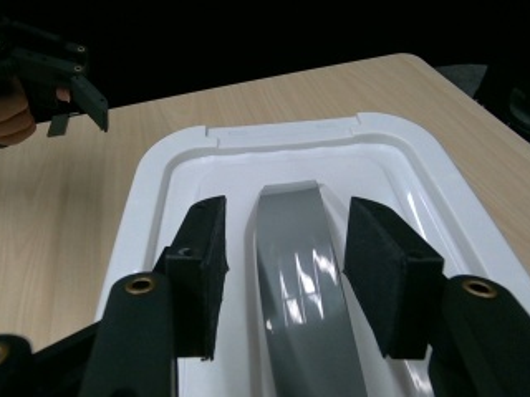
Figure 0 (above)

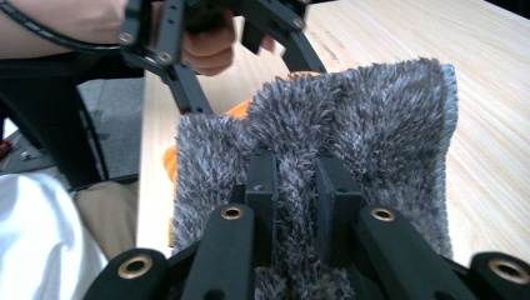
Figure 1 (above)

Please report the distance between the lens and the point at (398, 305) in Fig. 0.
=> Roughly 7.5 centimetres.
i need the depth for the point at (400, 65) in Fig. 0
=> Around 52.9 centimetres.
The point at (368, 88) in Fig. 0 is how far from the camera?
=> Somewhere near 48.9 centimetres.
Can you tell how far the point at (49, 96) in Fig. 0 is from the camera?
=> About 26.6 centimetres.
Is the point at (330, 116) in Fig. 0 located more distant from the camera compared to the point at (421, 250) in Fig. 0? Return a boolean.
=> true
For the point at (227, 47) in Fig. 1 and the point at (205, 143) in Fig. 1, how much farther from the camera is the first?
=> Roughly 12.5 centimetres farther from the camera.
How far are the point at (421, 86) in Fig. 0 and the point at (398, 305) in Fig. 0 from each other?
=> Roughly 48.4 centimetres in a straight line.
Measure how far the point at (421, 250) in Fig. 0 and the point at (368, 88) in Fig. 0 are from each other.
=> I'd say 45.6 centimetres.
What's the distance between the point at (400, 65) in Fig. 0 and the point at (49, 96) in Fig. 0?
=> I'd say 46.1 centimetres.
